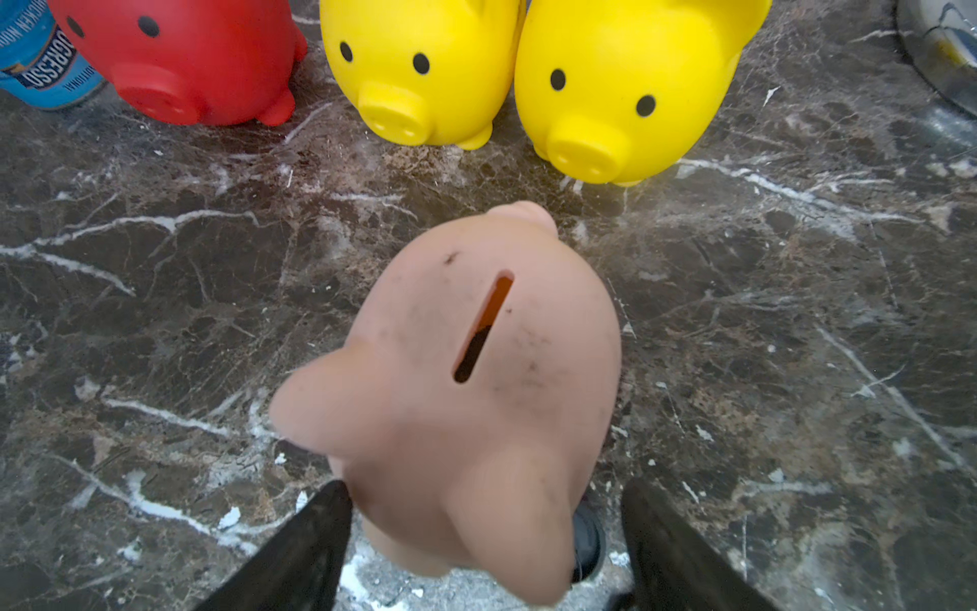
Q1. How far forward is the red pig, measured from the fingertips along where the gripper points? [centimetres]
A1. 14.4 cm.

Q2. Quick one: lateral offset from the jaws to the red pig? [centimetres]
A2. Left by 14.9 cm.

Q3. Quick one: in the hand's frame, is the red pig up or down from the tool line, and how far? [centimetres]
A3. Up by 11.4 cm.

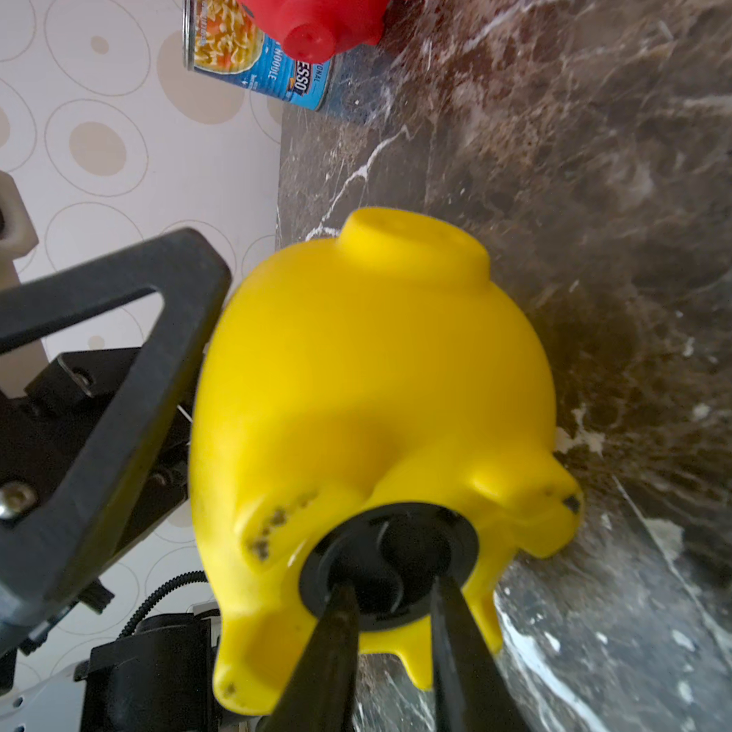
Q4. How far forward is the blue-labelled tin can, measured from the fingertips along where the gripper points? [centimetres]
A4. 32.4 cm.

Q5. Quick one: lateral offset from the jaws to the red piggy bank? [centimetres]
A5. Left by 4.1 cm.

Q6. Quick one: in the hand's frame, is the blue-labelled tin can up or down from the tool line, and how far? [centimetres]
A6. Up by 15.0 cm.

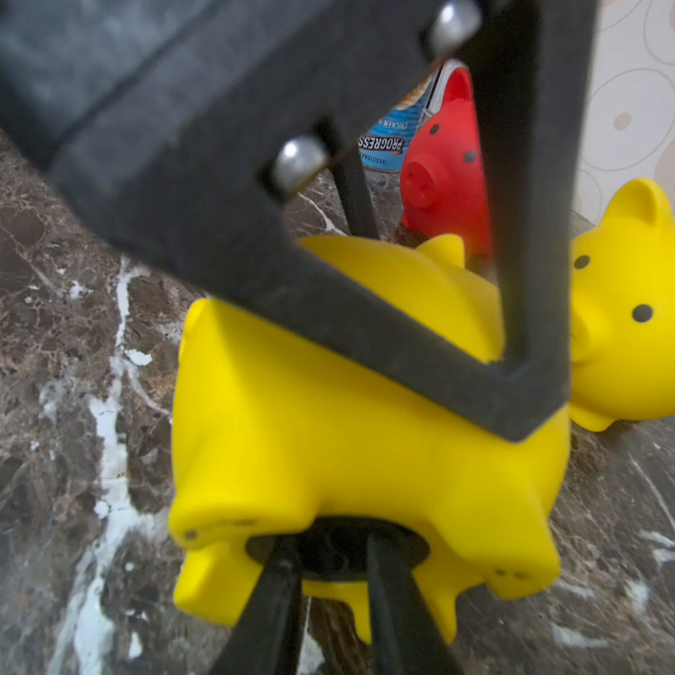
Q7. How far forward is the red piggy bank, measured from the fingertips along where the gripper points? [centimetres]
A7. 21.2 cm.

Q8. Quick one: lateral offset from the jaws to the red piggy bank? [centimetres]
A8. Right by 7.6 cm.

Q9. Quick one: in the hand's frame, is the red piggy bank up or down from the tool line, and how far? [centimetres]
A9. Up by 5.0 cm.

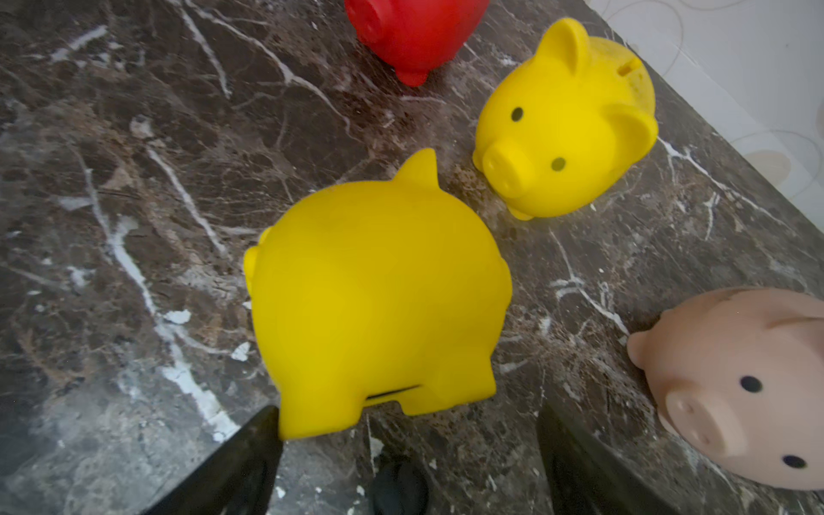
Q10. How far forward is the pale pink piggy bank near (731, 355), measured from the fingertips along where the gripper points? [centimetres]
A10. 6.0 cm.

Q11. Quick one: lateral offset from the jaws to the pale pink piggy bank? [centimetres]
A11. Right by 17.8 cm.

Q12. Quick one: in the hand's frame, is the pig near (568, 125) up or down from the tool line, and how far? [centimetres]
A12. Up by 7.7 cm.

